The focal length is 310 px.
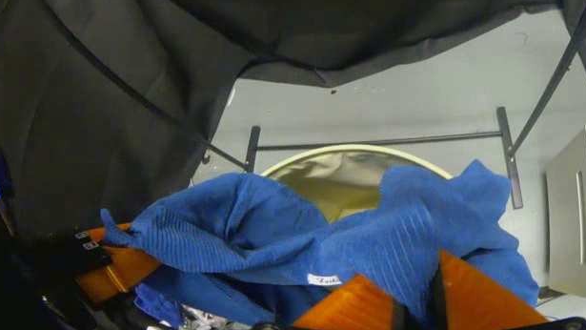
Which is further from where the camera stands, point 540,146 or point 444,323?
point 540,146

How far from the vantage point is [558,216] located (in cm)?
51.8

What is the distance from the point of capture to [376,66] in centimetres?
99.9

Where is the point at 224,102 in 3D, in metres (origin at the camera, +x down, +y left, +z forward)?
(-0.271, 0.297, 1.230)

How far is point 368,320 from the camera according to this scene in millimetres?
85

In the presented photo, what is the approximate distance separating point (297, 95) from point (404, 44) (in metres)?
0.450

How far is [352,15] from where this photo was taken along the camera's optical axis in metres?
0.880

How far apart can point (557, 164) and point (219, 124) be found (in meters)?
1.177

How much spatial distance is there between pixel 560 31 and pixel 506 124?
562 mm

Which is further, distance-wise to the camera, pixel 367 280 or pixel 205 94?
pixel 205 94

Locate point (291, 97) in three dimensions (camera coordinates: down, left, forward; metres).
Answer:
(-0.279, 0.014, 1.127)

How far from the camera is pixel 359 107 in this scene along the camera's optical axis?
100.1 centimetres

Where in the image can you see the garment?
[339,234]

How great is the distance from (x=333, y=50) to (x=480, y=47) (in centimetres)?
55.0

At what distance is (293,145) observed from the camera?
3.463 ft

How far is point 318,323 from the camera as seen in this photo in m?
0.087

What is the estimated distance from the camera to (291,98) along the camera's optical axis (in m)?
1.125

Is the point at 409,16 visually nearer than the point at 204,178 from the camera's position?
Yes
